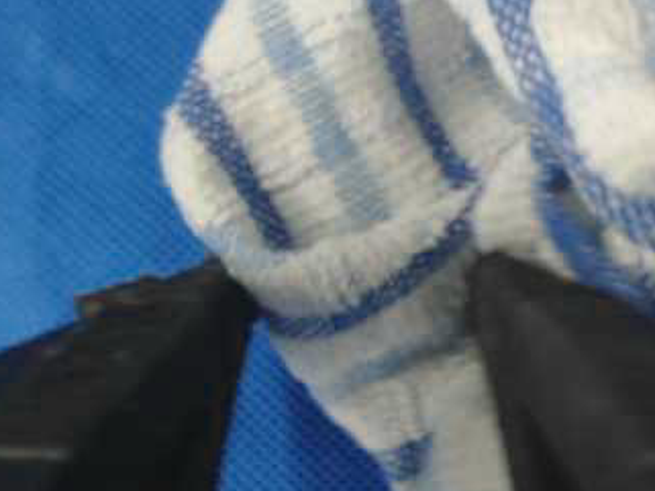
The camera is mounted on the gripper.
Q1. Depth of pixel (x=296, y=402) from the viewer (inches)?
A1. I'd estimate 6.7 in.

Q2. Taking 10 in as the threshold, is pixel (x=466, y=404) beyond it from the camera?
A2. No.

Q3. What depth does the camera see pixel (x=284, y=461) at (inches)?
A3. That's 6.7 in.

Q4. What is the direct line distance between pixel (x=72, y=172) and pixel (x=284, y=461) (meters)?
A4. It comes to 0.048 m.

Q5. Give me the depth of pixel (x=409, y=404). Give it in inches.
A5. I'd estimate 6.4 in.

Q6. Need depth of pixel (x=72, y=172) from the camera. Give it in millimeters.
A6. I'd estimate 180 mm.

